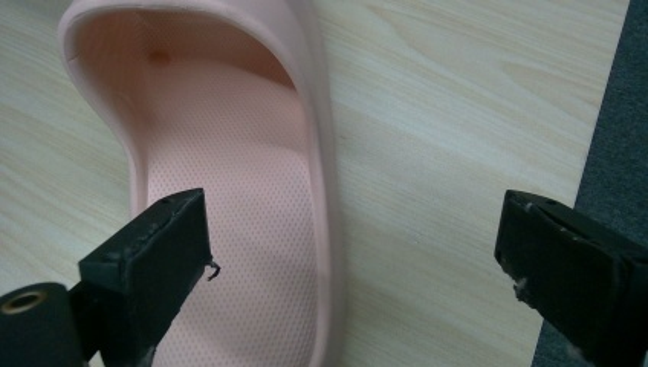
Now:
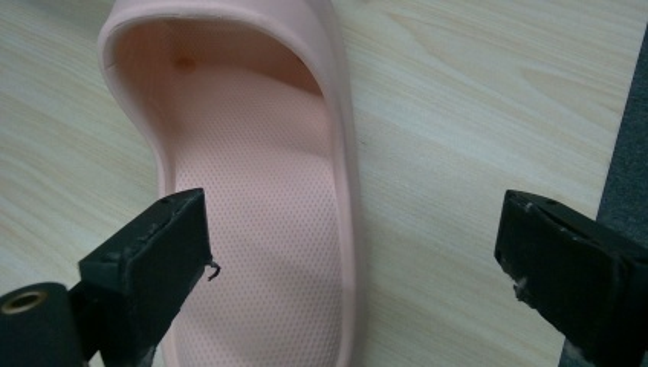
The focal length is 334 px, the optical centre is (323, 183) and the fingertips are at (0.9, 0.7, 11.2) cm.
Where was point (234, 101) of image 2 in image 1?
[209, 95]
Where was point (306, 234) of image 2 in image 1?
[281, 230]
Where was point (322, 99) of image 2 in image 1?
[296, 94]
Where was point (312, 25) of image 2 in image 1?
[284, 15]
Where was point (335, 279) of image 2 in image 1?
[312, 273]
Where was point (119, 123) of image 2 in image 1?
[93, 118]
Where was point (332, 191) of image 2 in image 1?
[307, 186]
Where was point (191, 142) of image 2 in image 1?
[165, 137]
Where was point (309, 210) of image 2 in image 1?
[284, 205]
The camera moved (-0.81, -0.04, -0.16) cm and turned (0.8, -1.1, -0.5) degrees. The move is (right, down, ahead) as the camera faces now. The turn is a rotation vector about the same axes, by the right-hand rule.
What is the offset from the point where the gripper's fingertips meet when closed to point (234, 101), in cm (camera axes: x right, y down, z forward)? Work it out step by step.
Same point in image 1: (209, 95)
Lens distortion: small
With the camera's turn undone = (209, 95) rotated by (-0.8, 1.1, 0.5) degrees = (217, 100)
Parallax in x = 217 − 234 = -17 px
Pixels from centre = 217 − 323 = -106 px
Depth = (focal length × move right − pixels from centre × move ahead) ÷ parallax = (334 × (-0.81) − (-106) × (-0.16)) ÷ (-17) = (-270.54 − 16.96) ÷ (-17) = -287.5 ÷ (-17) = 16.9 cm
Right of the camera = (x − centre x) × depth ÷ focal length = (234 − 323) × 16.9 ÷ 334 = -4.5 cm
Down from the camera = (y − centre y) × depth ÷ focal length = (101 − 183) × 16.9 ÷ 334 = -4.1 cm
Offset = (right, down, depth) − fingertips = (-4.5, -4.1, 16.9) − (0.9, 0.7, 11.2) = (-5.4, -4.8, 5.7) cm
Would the fingertips close on that exact spot? no
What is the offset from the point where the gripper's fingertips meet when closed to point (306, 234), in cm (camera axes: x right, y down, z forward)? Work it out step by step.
Same point in image 1: (281, 230)
Lens distortion: small
With the camera's turn undone = (281, 230) rotated by (-0.8, 1.1, 0.5) degrees = (287, 234)
Parallax in x = 287 − 306 = -19 px
Pixels from centre = 287 − 323 = -36 px
Depth = (focal length × move right − pixels from centre × move ahead) ÷ parallax = (334 × (-0.81) − (-36) × (-0.16)) ÷ (-19) = (-270.54 − 5.76) ÷ (-19) = -276.3 ÷ (-19) = 14.5 cm
Right of the camera = (x − centre x) × depth ÷ focal length = (306 − 323) × 14.5 ÷ 334 = -0.7 cm
Down from the camera = (y − centre y) × depth ÷ focal length = (234 − 183) × 14.5 ÷ 334 = 2.2 cm
Offset = (right, down, depth) − fingertips = (-0.7, 2.2, 14.5) − (0.9, 0.7, 11.2) = (-1.6, 1.5, 3.3) cm
Would the fingertips close on that exact spot? no
